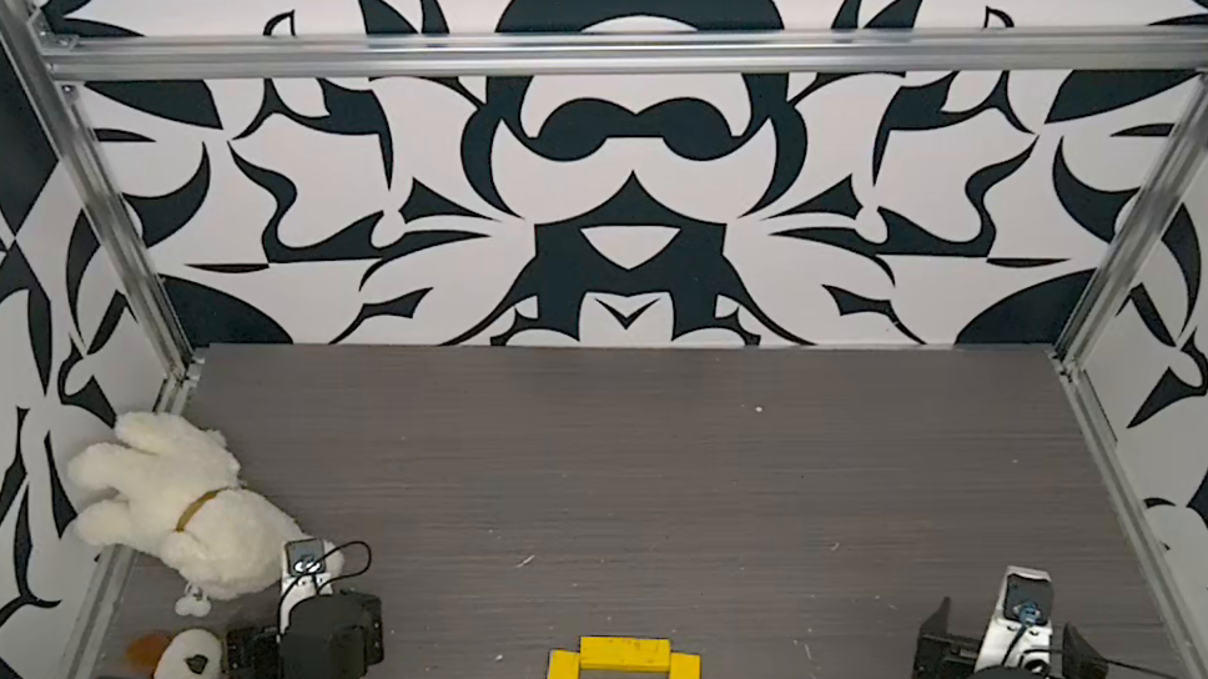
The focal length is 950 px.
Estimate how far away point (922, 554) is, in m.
1.050
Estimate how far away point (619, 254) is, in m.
1.165
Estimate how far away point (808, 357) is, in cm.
125.9
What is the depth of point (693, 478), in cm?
110.5
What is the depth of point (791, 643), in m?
0.976
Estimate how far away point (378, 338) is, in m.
1.250
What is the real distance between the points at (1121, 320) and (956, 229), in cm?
25.4
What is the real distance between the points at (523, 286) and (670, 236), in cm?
19.6
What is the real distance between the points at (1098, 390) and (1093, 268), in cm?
17.1
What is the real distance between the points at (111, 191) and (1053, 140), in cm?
105.4
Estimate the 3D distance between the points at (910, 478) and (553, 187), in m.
0.538
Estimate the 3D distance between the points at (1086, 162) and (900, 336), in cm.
29.9
